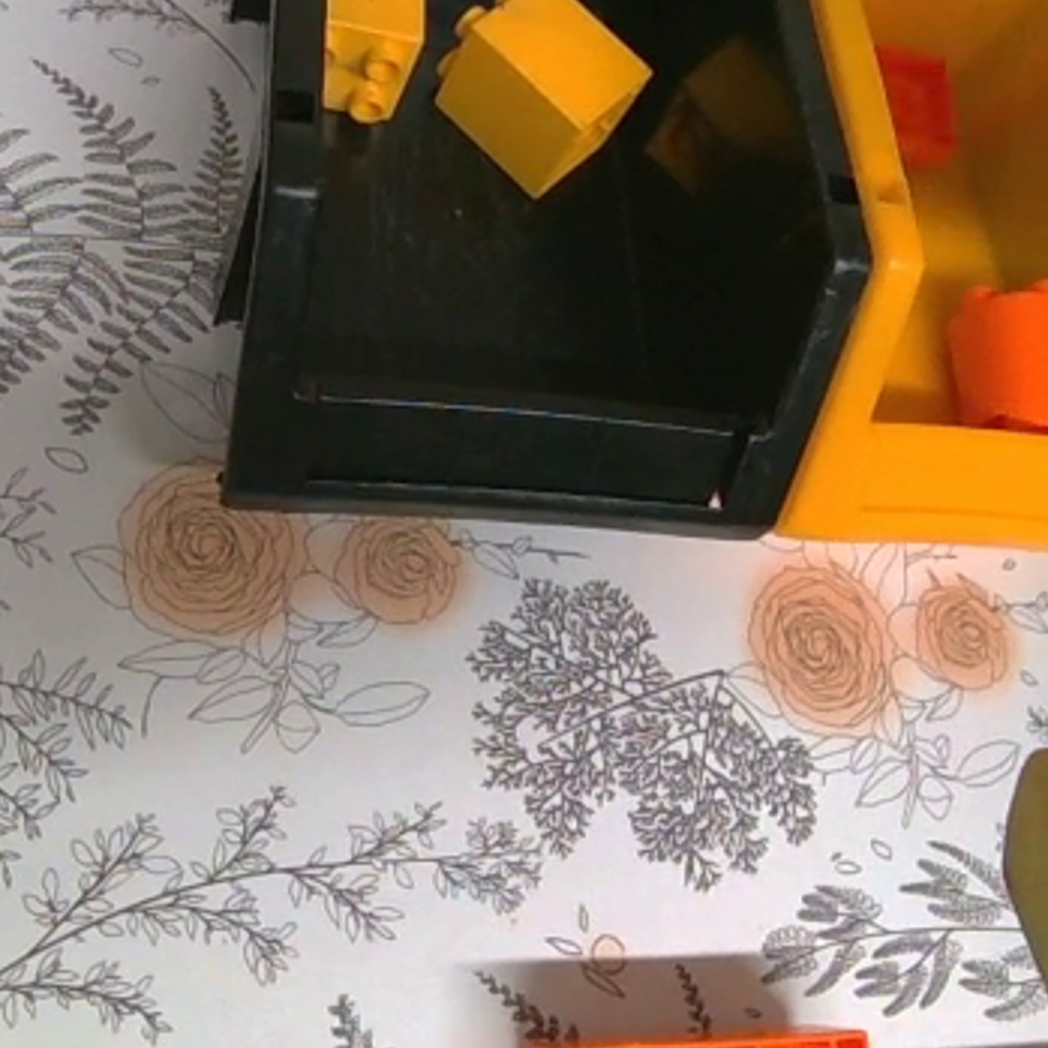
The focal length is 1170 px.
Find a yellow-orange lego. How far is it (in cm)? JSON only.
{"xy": [536, 79], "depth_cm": 28.6}
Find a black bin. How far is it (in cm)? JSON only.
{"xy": [611, 349], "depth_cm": 29.6}
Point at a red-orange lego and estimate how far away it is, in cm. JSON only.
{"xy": [1016, 349], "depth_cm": 29.9}
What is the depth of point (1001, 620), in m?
0.299
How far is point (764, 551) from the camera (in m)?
0.288
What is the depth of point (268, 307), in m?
0.209
